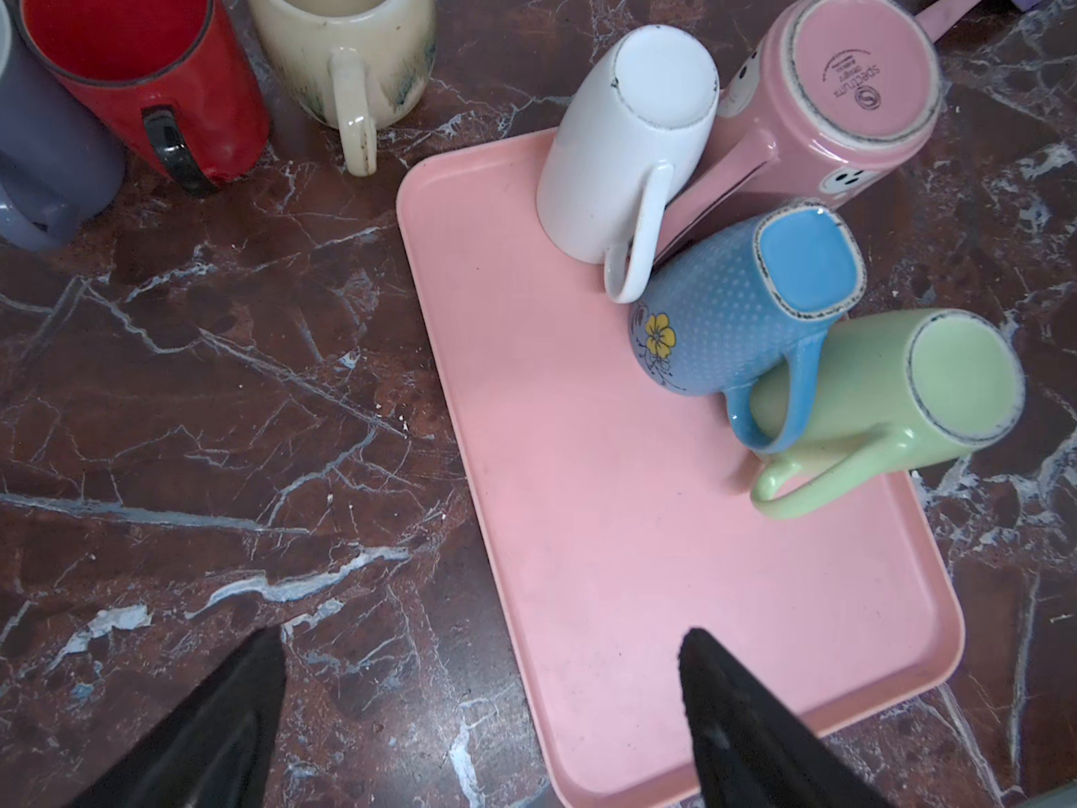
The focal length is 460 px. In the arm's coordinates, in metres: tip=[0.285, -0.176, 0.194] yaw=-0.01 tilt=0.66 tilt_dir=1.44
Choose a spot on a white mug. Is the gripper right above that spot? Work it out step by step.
White mug: at (633, 130)
Going straight down, the gripper lands at: (453, 550)
Gap right in the picture ≈ 0.078 m
Gap up in the picture ≈ 0.185 m
Picture right, in the arm's axes = (cos(yaw), sin(yaw)) = (cos(-0.01), sin(-0.01)) = (1.000, -0.010)
Picture up, in the arm's axes = (-sin(yaw), cos(yaw)) = (0.010, 1.000)
Move = gap right · picture right + gap up · picture up = 0.078 · (1.000, -0.010) + 0.185 · (0.010, 1.000) = (0.080, 0.184) m
Goal = tip + move = (0.285, -0.176) + (0.080, 0.184) = (0.365, 0.008) m
Length of the move = √(0.080² + 0.184²) = 0.201 m
Lined up (within 0.02 m)? 0.201 ≥ 0.02, so no
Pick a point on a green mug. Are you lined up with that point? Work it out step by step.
Green mug: at (921, 375)
Going straight down, the gripper lands at: (453, 550)
Gap right in the picture ≈ 0.200 m
Gap up in the picture ≈ 0.078 m
Picture right, in the arm's axes = (cos(yaw), sin(yaw)) = (cos(-0.01), sin(-0.01)) = (1.000, -0.010)
Picture up, in the arm's axes = (-sin(yaw), cos(yaw)) = (0.010, 1.000)
Move = gap right · picture right + gap up · picture up = 0.200 · (1.000, -0.010) + 0.078 · (0.010, 1.000) = (0.201, 0.076) m
Goal = tip + move = (0.285, -0.176) + (0.201, 0.076) = (0.486, -0.100) m
Length of the move = √(0.201² + 0.076²) = 0.215 m
Lined up (within 0.02 m)? 0.215 ≥ 0.02, so no
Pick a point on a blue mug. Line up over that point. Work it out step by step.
Blue mug: at (743, 304)
Going straight down, the gripper lands at: (453, 550)
Gap right in the picture ≈ 0.128 m
Gap up in the picture ≈ 0.110 m
Picture right, in the arm's axes = (cos(yaw), sin(yaw)) = (cos(-0.01), sin(-0.01)) = (1.000, -0.010)
Picture up, in the arm's axes = (-sin(yaw), cos(yaw)) = (0.010, 1.000)
Move = gap right · picture right + gap up · picture up = 0.128 · (1.000, -0.010) + 0.110 · (0.010, 1.000) = (0.129, 0.109) m
Goal = tip + move = (0.285, -0.176) + (0.129, 0.109) = (0.414, -0.067) m
Length of the move = √(0.129² + 0.109²) = 0.169 m
Lined up to begin with (within 0.02 m)? 0.169 ≥ 0.02, so no
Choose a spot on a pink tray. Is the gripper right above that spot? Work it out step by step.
Pink tray: at (633, 549)
Going straight down, the gripper lands at: (453, 550)
Gap right in the picture ≈ 0.110 m
Gap up in the picture ≈ -0.001 m
Picture right, in the arm's axes = (cos(yaw), sin(yaw)) = (cos(-0.01), sin(-0.01)) = (1.000, -0.010)
Picture up, in the arm's axes = (-sin(yaw), cos(yaw)) = (0.010, 1.000)
Move = gap right · picture right + gap up · picture up = 0.110 · (1.000, -0.010) + (-0.001) · (0.010, 1.000) = (0.110, -0.002) m
Goal = tip + move = (0.285, -0.176) + (0.110, -0.002) = (0.395, -0.178) m
Length of the move = √(0.110² + (-0.002)²) = 0.110 m
Lined up (within 0.02 m)? 0.110 ≥ 0.02, so no
